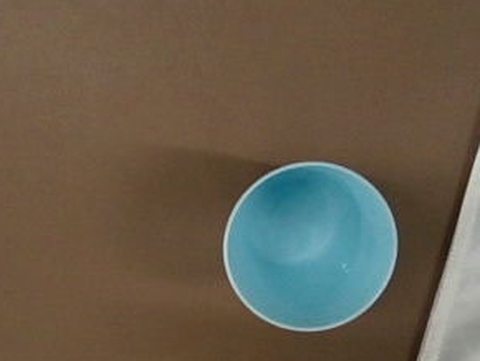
The width across the blue cup near (312,235) works out to 8.5 cm.
The camera is separated from the blue cup near (312,235) by 36.5 cm.
